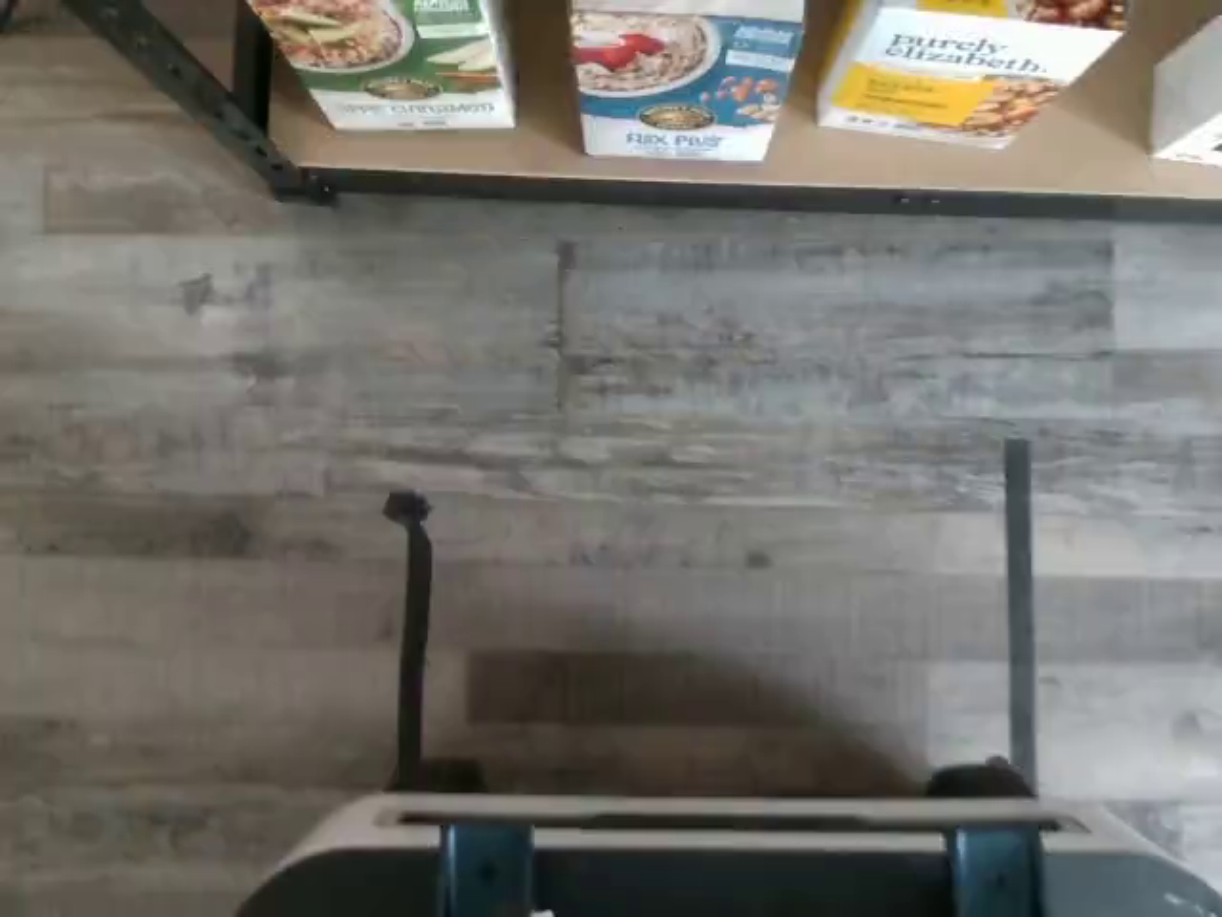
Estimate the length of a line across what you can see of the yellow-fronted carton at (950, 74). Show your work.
Actual size: about 15.7 cm
Edges: (825, 74), (1083, 74)
Apparent size = 1083 - 825 = 258 px
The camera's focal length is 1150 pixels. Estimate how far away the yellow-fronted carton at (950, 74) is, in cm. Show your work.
Distance = focal length * actual size / apparent size = 1150 * 15.7 / 258 = 70.0 cm
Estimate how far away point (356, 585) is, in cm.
89.0
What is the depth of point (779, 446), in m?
0.883
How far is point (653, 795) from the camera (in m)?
0.882
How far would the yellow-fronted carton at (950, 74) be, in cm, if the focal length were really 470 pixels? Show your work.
Distance = focal length * actual size / apparent size = 470 * 15.7 / 258 = 28.6 cm
